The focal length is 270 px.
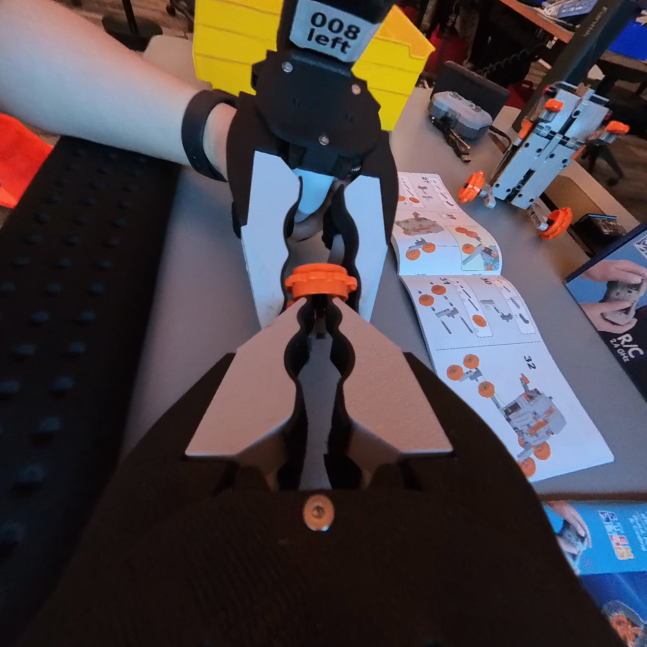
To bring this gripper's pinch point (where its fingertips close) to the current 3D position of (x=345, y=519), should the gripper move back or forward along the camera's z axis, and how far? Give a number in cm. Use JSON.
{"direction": "back", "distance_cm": 10.4}

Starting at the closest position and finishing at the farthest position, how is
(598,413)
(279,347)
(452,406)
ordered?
(452,406)
(279,347)
(598,413)

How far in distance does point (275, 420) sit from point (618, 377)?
13.52 inches

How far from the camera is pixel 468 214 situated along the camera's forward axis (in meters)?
0.349

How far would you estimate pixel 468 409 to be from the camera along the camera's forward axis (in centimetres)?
7.5

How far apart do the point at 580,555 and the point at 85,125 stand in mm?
464

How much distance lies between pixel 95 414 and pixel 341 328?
0.141 metres

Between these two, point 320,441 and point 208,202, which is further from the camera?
point 208,202

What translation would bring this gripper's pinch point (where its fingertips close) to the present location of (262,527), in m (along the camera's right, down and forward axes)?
(-0.009, 0.049, -0.105)

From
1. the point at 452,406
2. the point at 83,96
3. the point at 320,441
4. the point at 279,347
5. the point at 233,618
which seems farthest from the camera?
the point at 83,96

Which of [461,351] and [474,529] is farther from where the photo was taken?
[461,351]

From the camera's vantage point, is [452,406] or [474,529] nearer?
[474,529]

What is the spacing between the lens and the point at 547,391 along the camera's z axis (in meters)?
0.230

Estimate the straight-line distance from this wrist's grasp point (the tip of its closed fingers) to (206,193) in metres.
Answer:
0.204

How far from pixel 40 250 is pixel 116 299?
0.065 metres

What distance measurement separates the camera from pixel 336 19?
0.408 ft

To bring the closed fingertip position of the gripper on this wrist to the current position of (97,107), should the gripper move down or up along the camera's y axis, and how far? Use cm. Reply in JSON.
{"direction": "up", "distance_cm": 15.3}

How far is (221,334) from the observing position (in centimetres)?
20.0

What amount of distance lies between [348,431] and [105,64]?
304mm

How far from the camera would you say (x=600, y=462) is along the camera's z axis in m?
0.206

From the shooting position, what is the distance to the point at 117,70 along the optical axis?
20.1 cm

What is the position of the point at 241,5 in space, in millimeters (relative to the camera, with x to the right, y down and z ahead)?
(-87, -338, 289)

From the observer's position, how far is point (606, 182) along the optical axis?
2300 mm

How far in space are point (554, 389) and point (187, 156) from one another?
364 mm

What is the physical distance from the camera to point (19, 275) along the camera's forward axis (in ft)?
0.561

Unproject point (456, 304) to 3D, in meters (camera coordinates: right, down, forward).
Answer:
(0.124, -0.018, 0.254)

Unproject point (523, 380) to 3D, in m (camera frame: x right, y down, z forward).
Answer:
(0.170, 0.049, 0.230)
